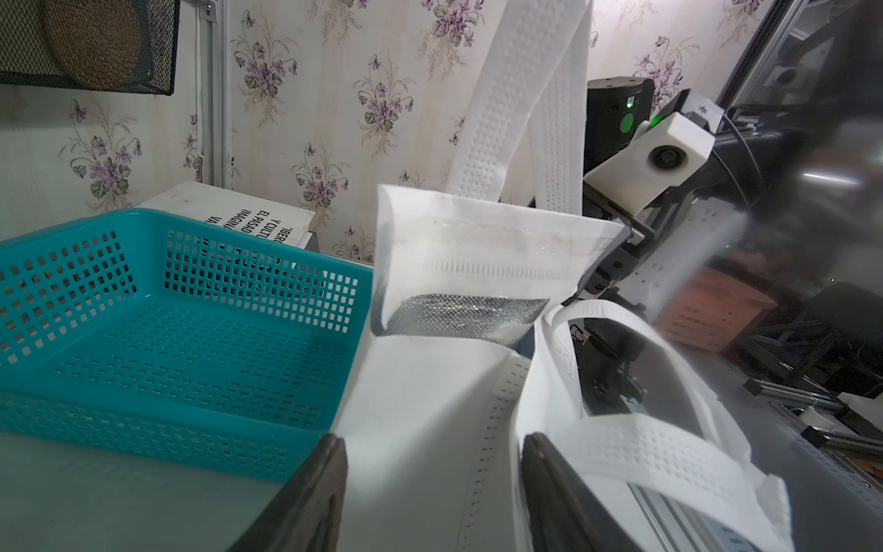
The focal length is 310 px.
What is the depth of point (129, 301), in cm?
38.9
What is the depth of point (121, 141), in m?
0.455
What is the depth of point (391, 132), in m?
0.677
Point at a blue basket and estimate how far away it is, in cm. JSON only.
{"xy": [179, 330], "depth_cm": 38.5}
